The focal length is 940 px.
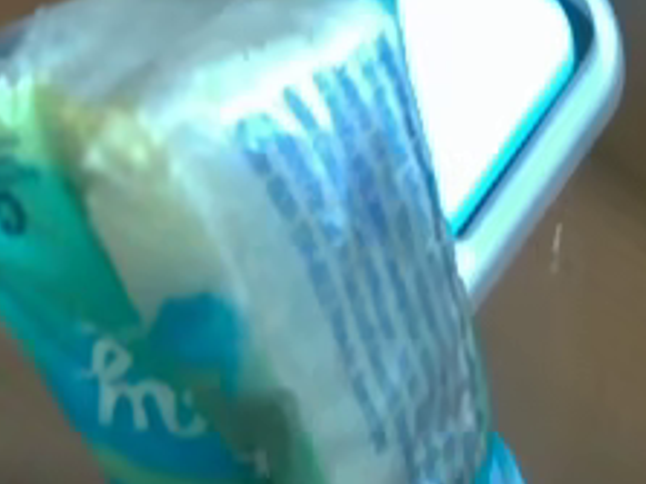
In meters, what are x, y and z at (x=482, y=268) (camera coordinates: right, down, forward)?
(0.036, 0.006, 0.208)

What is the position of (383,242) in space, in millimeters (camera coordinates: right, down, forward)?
(5, 0, 81)

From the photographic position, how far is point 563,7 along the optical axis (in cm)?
21.6

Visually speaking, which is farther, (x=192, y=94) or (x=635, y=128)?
(x=635, y=128)

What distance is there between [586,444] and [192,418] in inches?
8.38

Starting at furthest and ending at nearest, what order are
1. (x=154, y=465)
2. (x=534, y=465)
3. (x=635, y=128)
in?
1. (x=635, y=128)
2. (x=534, y=465)
3. (x=154, y=465)

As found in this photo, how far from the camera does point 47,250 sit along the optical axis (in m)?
0.076

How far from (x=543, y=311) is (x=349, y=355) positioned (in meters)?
0.219

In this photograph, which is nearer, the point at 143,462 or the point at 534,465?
the point at 143,462

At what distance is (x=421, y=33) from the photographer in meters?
0.211

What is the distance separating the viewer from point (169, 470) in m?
0.090

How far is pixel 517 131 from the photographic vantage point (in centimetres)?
21.1

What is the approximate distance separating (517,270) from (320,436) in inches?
8.73

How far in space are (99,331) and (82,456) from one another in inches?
6.29

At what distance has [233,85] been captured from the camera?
69mm

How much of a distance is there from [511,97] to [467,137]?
0.015 metres

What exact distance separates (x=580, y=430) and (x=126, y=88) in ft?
0.765

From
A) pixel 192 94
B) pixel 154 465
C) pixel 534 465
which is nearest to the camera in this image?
pixel 192 94

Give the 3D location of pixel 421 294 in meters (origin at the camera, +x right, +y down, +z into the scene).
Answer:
(0.009, 0.005, 0.085)

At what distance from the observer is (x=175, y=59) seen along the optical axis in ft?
0.231

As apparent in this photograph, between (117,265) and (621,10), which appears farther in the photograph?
(621,10)

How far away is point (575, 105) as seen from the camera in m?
0.215

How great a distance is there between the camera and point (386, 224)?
0.265ft
